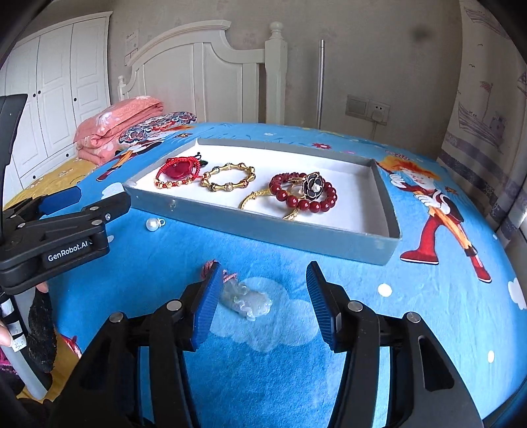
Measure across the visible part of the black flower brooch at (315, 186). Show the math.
Actual size ≈ 2.4 cm
Endpoints: (302, 184), (323, 188)
Size in the image = √((323 - 302)² + (188 - 184)²) = 21 px
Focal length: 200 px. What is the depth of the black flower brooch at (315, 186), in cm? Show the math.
Depth = focal length · actual size / size in the image = 200 · 2.4 / 21 = 22.9 cm
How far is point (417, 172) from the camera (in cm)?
32.7
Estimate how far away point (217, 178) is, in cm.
26.5
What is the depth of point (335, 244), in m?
0.153
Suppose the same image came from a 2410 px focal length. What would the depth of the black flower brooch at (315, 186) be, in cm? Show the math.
Depth = focal length · actual size / size in the image = 2410 · 2.4 / 21 = 275.4 cm
